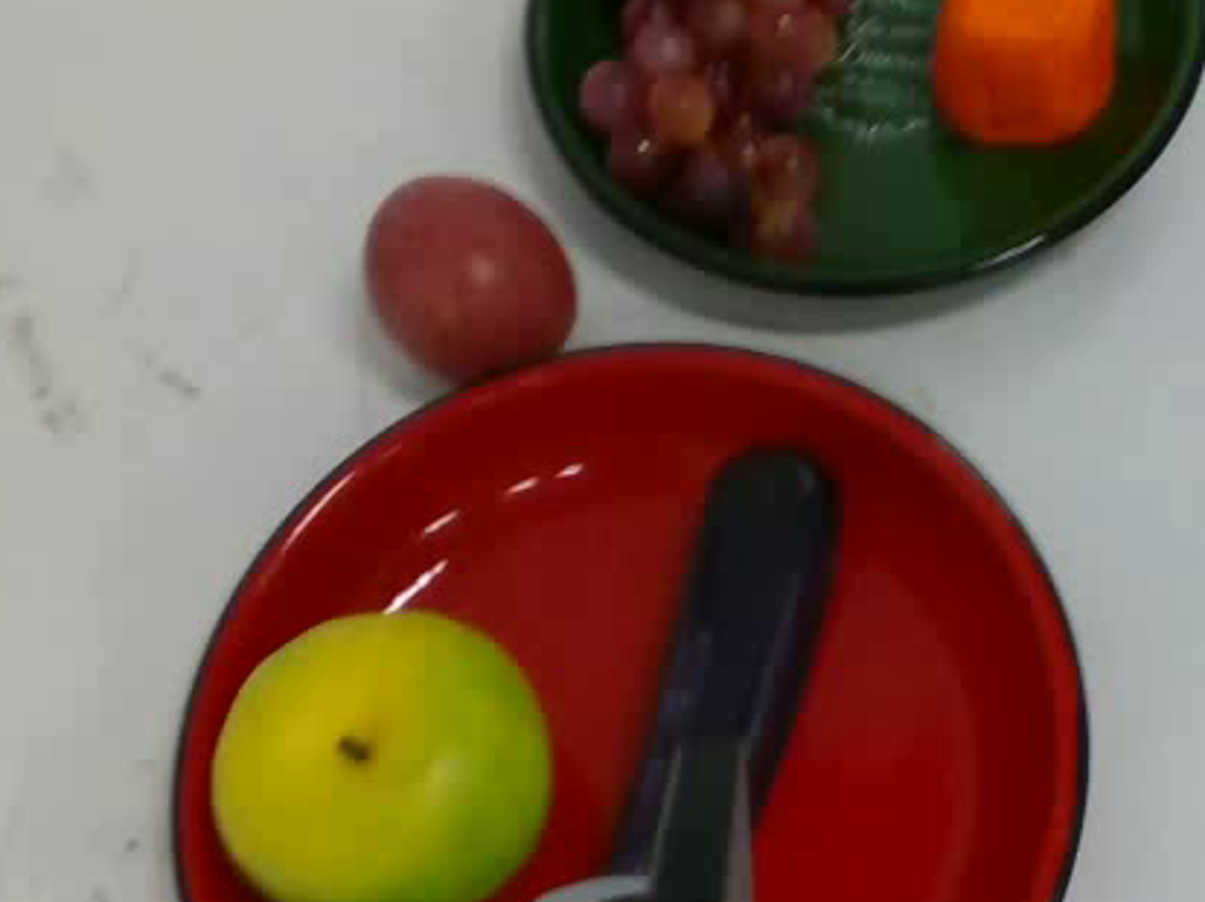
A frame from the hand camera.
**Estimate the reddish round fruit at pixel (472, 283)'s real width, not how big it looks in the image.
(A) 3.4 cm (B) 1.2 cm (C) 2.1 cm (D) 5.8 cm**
(D)

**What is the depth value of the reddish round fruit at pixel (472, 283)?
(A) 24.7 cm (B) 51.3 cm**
(B)

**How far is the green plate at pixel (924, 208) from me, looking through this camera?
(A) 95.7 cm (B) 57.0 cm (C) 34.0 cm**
(B)

